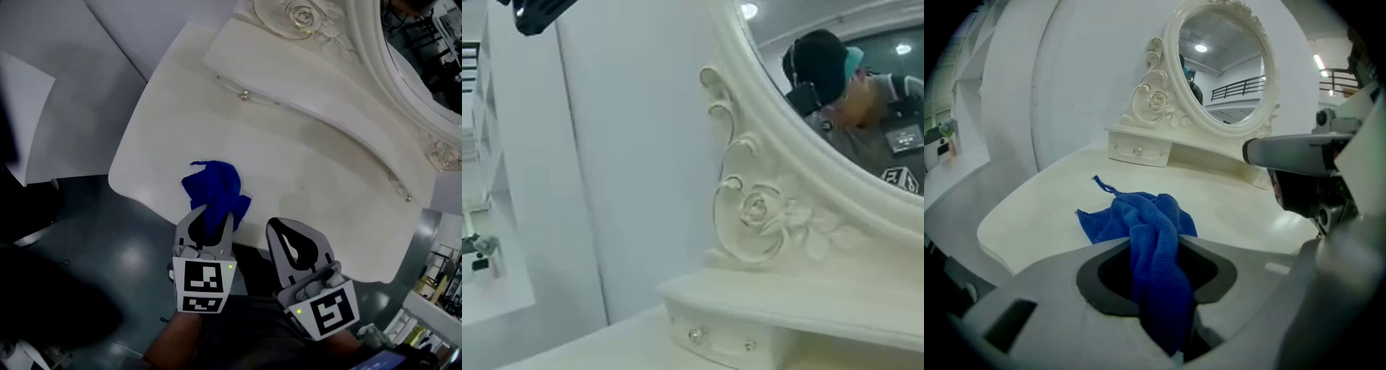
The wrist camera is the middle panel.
1. Which lies at a shorter distance from the camera: the surface at column 640, row 57 or the surface at column 613, row 179?
The surface at column 640, row 57.
2. Which lies at a shorter distance from the camera: the surface at column 488, row 247 or the surface at column 565, row 239?
The surface at column 565, row 239.
3. distance camera the surface at column 663, row 141
59.6 cm.
4. What's the depth of the surface at column 480, row 341 in this frame?
42.7 cm.
5. Is the surface at column 693, row 127 less than 100 cm away from where the picture was taken?
Yes.
